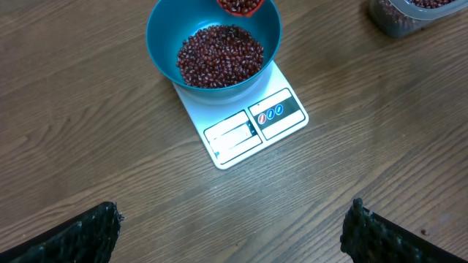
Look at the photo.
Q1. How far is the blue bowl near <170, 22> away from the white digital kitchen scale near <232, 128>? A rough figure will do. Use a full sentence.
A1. The Euclidean distance from the blue bowl near <170, 22> to the white digital kitchen scale near <232, 128> measures 0.17 m.

